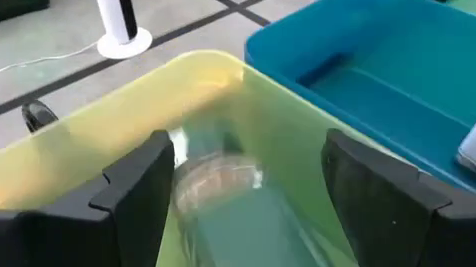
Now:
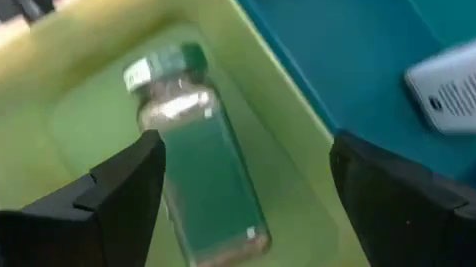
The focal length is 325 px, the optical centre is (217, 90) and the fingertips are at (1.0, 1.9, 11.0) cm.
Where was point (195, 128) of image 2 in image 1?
[243, 198]
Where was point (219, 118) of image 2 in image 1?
[270, 189]
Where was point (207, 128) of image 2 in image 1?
[258, 196]
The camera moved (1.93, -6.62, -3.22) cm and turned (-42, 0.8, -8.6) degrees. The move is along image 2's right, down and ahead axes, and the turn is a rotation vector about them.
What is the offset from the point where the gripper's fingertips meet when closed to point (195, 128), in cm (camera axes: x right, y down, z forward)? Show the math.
Same point in image 1: (243, 198)
Lens distortion: small
With the camera's turn undone = (243, 198) rotated by (42, -0.8, 8.6) degrees = (241, -49)
Disparity in y = -49 - 128 = -177 px
Pixels from centre = -49 - 90 = -139 px
Depth = (focal length · move down - pixels from centre · move ahead) / disparity = (325 · (-6.62) - (-139) · (-3.22)) / (-177) = (-2151.5 - 447.58) / (-177) = -2599.08 / (-177) = 14.7 cm
Right of the camera = (x - centre x) · depth / focal length = (195 - 217) · 14.7 / 325 = -1.0 cm
Down from the camera = (y - centre y) · depth / focal length = (128 - 90) · 14.7 / 325 = 1.7 cm
Offset = (right, down, depth) - fingertips = (-1.0, 1.7, 14.7) - (1.0, 1.9, 11.0) = (-2.0, -0.2, 3.7) cm
If I closed now, would that point be between the fingertips? no
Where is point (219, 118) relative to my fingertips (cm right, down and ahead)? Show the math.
Same point in image 1: (270, 189)
Lens distortion: small
With the camera's turn undone = (270, 189) rotated by (42, -0.8, 8.6) degrees = (271, -54)
Disparity in y = -54 - 118 = -172 px
Pixels from centre = -54 - 90 = -144 px
Depth = (focal length · move down - pixels from centre · move ahead) / disparity = (325 · (-6.62) - (-144) · (-3.22)) / (-172) = (-2151.5 - 463.68) / (-172) = -2615.18 / (-172) = 15.2 cm
Right of the camera = (x - centre x) · depth / focal length = (219 - 217) · 15.2 / 325 = 0.1 cm
Down from the camera = (y - centre y) · depth / focal length = (118 - 90) · 15.2 / 325 = 1.3 cm
Offset = (right, down, depth) - fingertips = (0.1, 1.3, 15.2) - (1.0, 1.9, 11.0) = (-0.9, -0.6, 4.2) cm
If I closed now, would that point be between the fingertips? no
